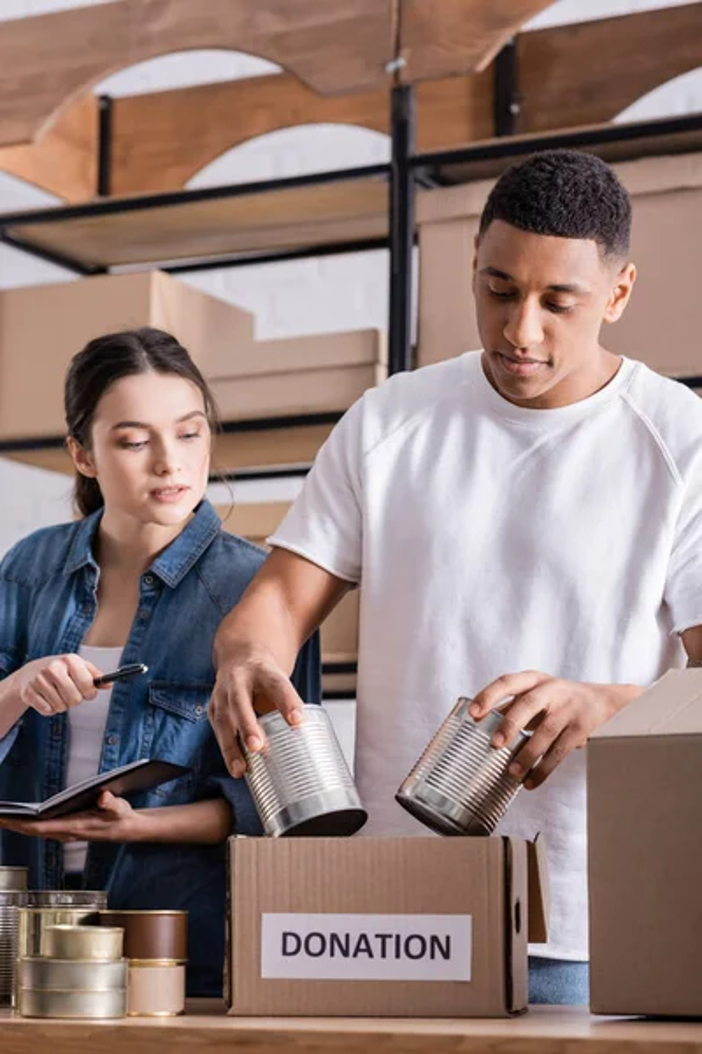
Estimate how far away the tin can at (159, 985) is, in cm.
209.4
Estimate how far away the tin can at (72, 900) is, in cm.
220.7
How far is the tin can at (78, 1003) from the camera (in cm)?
203.9
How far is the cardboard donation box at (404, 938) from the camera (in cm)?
205.8
